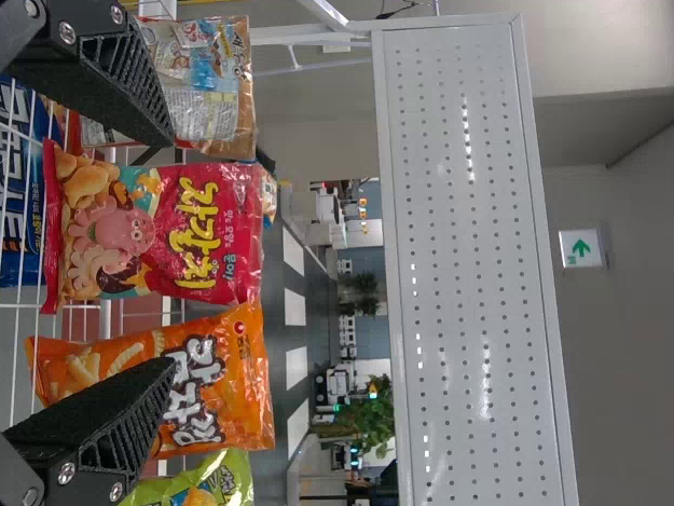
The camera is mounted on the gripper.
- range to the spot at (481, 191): 49.9 cm
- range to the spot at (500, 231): 49.2 cm
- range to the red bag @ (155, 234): 43.7 cm
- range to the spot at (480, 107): 51.1 cm
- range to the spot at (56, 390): 40.0 cm
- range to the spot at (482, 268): 48.8 cm
